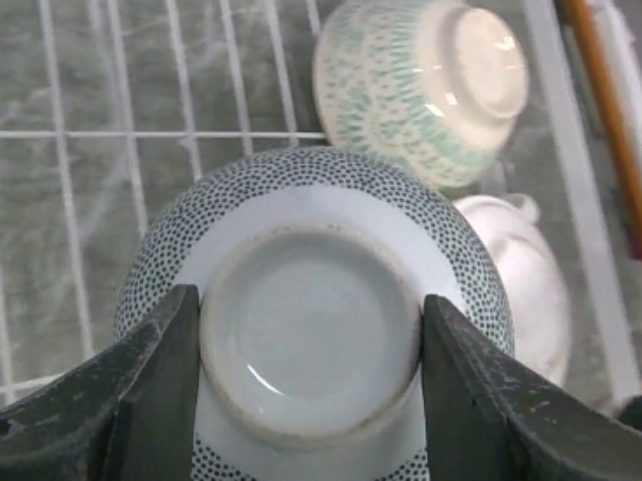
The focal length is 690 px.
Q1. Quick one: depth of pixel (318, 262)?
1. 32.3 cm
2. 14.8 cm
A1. 2.

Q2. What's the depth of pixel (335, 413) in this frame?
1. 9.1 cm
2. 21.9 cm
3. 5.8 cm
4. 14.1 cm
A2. 4.

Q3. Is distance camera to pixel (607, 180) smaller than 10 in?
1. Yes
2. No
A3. 2.

